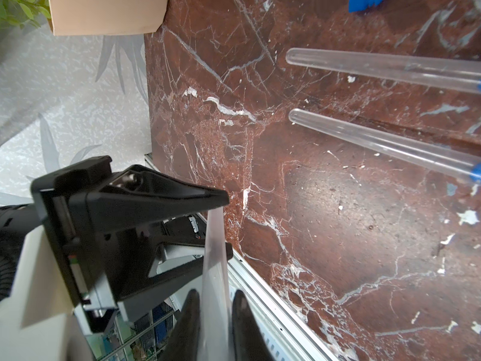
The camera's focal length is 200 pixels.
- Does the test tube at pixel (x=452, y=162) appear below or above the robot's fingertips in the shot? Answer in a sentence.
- In the shot, the test tube at pixel (x=452, y=162) is above the robot's fingertips.
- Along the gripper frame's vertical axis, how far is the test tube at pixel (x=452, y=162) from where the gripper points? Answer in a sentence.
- The up/down offset of the test tube at pixel (x=452, y=162) from the tool axis, in the gripper frame, is 1.4 inches up.
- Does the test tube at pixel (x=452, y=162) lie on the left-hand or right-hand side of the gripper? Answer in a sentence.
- The test tube at pixel (x=452, y=162) is positioned to the gripper's right.
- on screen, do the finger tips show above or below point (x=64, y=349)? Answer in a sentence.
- In the frame, the finger tips are above point (x=64, y=349).
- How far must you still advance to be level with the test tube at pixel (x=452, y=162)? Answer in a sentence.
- Along the tool axis, the test tube at pixel (x=452, y=162) sits beyond the tool tip by 2.8 inches.
